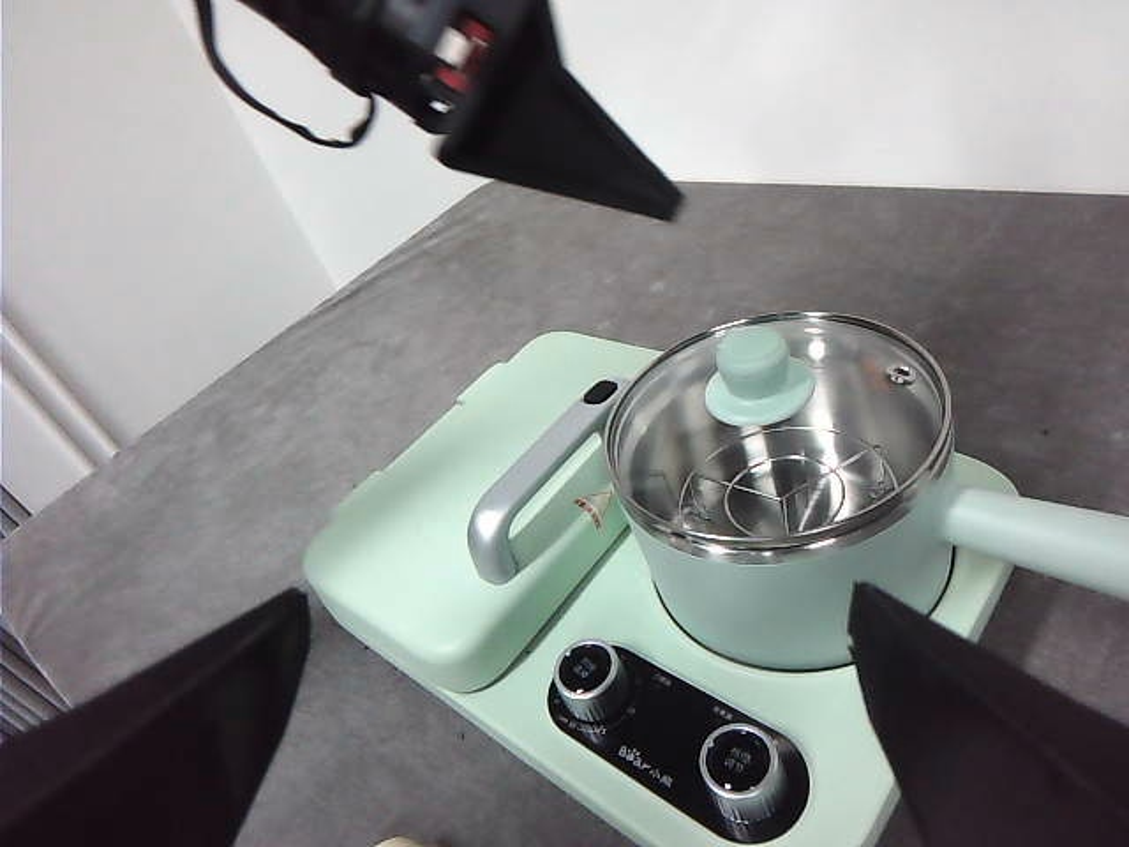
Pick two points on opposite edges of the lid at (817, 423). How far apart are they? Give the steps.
Actual span ≈ 15.3 cm
Opposite edges: (608, 459), (949, 402)
Span in pixels = sqrt((949 - 608)^2 + (459 - 402)^2) = 346 px
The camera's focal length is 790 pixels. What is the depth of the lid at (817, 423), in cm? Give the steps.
Distance from the camera = focal length * actual span / span in pixels = 790 * 15.3 / 346 = 34.9 cm
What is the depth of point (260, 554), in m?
0.652
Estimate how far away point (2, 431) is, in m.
1.370
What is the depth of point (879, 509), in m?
0.311
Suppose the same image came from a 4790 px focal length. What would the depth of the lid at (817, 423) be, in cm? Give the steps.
Distance from the camera = focal length * actual span / span in pixels = 4790 * 15.3 / 346 = 211.8 cm
